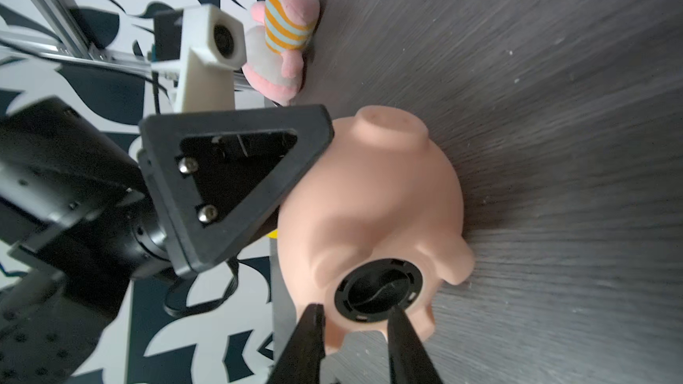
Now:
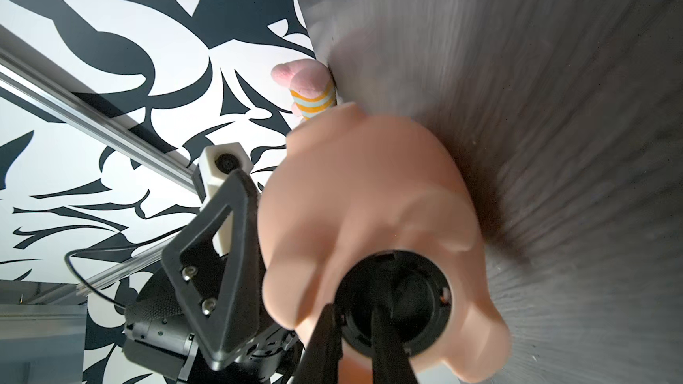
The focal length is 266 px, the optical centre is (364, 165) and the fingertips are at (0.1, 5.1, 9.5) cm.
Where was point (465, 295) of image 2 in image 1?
[423, 302]
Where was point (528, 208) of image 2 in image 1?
[499, 260]
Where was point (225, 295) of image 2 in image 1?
[241, 214]
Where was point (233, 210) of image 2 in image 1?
[297, 141]
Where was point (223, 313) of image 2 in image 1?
[229, 231]
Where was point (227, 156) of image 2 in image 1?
[223, 29]
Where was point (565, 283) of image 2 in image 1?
[490, 306]
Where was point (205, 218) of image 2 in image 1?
[244, 122]
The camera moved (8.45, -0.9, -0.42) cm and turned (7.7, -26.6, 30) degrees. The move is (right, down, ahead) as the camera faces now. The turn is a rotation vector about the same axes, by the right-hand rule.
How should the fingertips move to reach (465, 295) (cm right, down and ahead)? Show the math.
In image 1: (423, 302)
Lens distortion: small
Corrected for the turn = (423, 302) rotated by (-7.7, 26.6, -30) degrees = (702, 297)
Shift in x = 702 - 465 = 237 px
Pixels from centre = 702 - 364 = 338 px
Depth = (focal length · move right - pixels from centre · move ahead) / shift = (266 · 8.45 - 338 · (-0.42)) / 237 = (2247.7 - (-141.96)) / 237 = 2389.66 / 237 = 10.1 cm
Right of the camera ≈ 3.9 cm
Down from the camera ≈ 4.6 cm
From the fingertips = (right, down, depth) - fingertips = (3.9, 4.6, 10.1) - (0.1, 5.1, 9.5) = (3.8, -0.5, 0.6) cm
Between the fingers? maybe
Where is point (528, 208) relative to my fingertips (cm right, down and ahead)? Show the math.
In image 1: (499, 260)
Lens distortion: small
Corrected for the turn = (499, 260) rotated by (-7.7, 26.6, -30) degrees = (809, 189)
Shift in x = 809 - 528 = 281 px
Pixels from centre = 809 - 364 = 445 px
Depth = (focal length · move right - pixels from centre · move ahead) / shift = (266 · 8.45 - 445 · (-0.42)) / 281 = (2247.7 - (-186.9)) / 281 = 2434.6 / 281 = 8.7 cm
Right of the camera = (x - centre x) · depth / focal length = (528 - 364) · 8.7 / 266 = 5.4 cm
Down from the camera = (y - centre y) · depth / focal length = (208 - 165) · 8.7 / 266 = 1.4 cm
From the fingertips = (right, down, depth) - fingertips = (5.4, 1.4, 8.7) - (0.1, 5.1, 9.5) = (5.3, -3.7, -0.8) cm
Between the fingers? no
